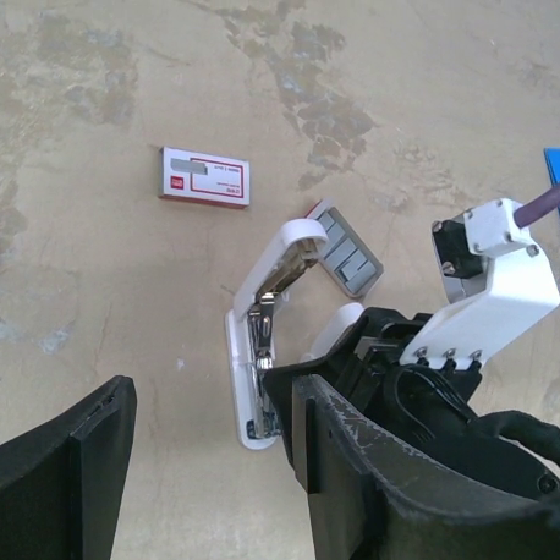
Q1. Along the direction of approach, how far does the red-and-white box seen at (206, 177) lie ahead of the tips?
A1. around 251 millimeters

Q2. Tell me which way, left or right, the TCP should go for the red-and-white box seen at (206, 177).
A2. left

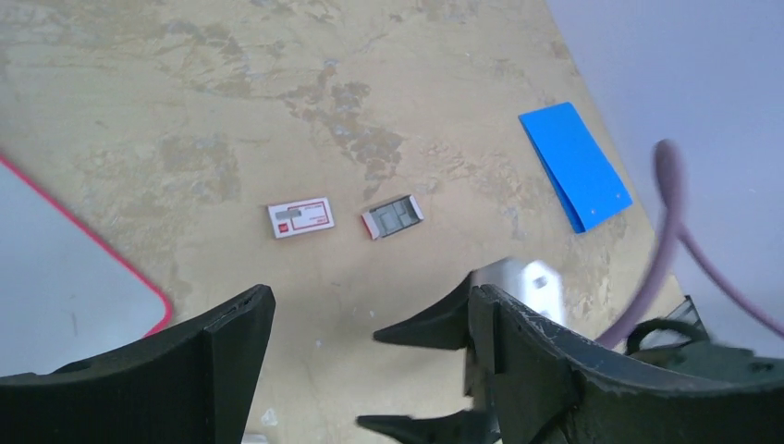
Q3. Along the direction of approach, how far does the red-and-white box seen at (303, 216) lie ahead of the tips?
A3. around 227 millimeters

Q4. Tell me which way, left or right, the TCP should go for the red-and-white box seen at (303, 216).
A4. left

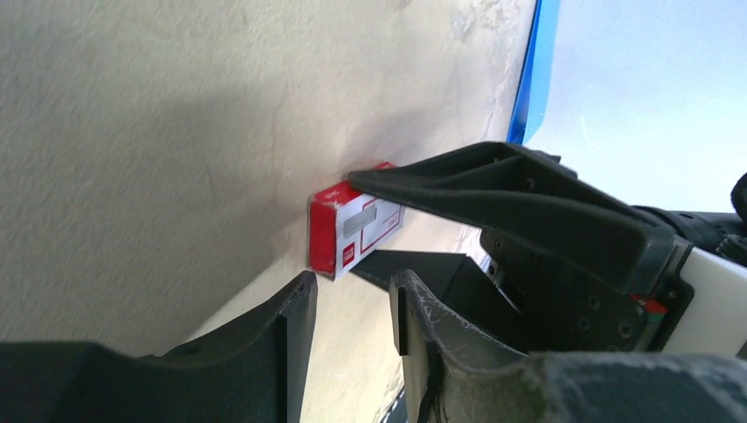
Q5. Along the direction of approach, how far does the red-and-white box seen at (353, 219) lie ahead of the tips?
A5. around 34 millimeters

